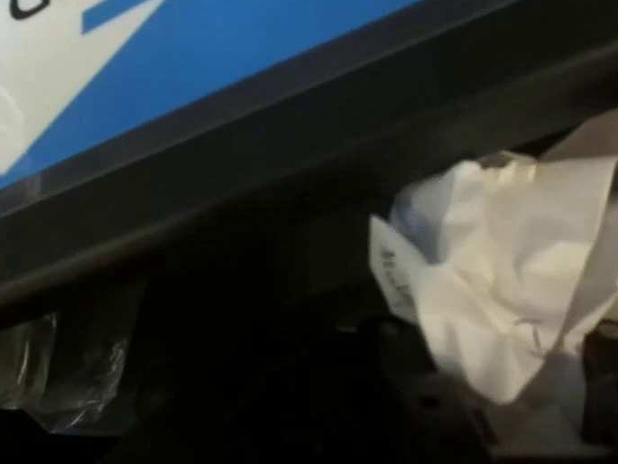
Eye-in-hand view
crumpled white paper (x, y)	(522, 240)
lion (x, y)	Not found.
